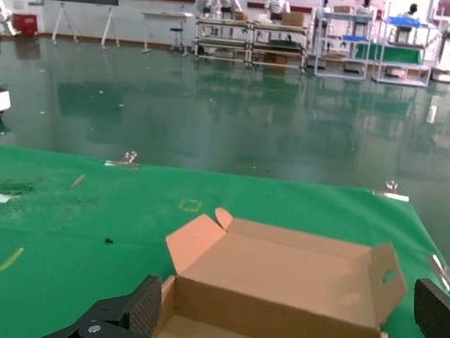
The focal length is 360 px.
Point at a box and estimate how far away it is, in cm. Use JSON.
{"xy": [283, 278], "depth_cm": 47.2}
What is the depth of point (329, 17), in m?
5.46
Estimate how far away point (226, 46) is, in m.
5.80
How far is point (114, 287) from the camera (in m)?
0.46
